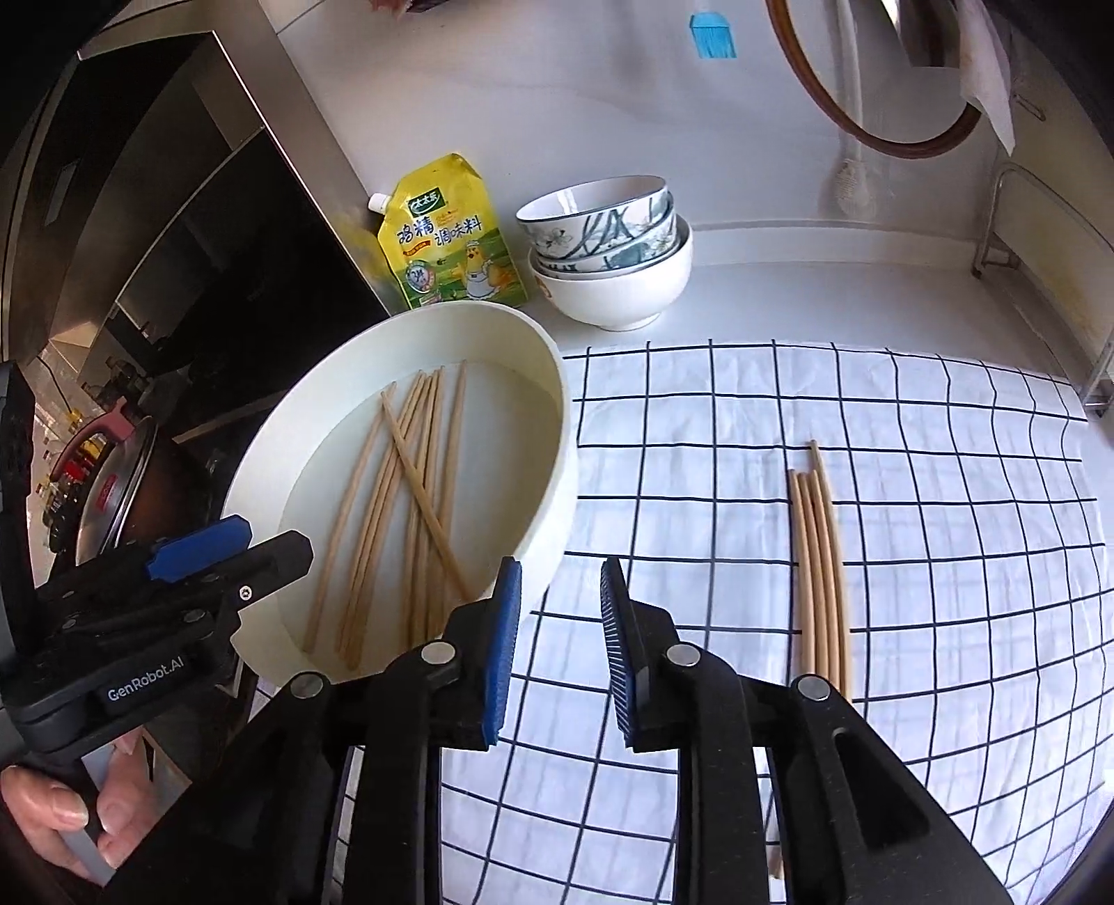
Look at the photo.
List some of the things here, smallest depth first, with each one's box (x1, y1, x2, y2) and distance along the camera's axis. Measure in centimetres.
- wooden chopstick: [810, 440, 854, 700], 16.4 cm
- wooden chopstick: [788, 470, 817, 674], 19.3 cm
- wooden chopstick: [808, 471, 842, 688], 19.8 cm
- wooden chopstick: [345, 374, 431, 670], 23.2 cm
- wooden chopstick: [384, 409, 473, 601], 23.6 cm
- white patterned bowl: [516, 175, 672, 261], 24.0 cm
- wooden chopstick: [408, 370, 441, 647], 24.1 cm
- wooden chopstick: [418, 366, 445, 643], 24.5 cm
- wooden chopstick: [335, 375, 425, 654], 26.5 cm
- wooden chopstick: [402, 500, 422, 650], 26.6 cm
- wooden chopstick: [436, 361, 467, 634], 27.3 cm
- white patterned bowl: [531, 217, 693, 331], 29.4 cm
- yellow seasoning pouch: [370, 154, 526, 308], 37.0 cm

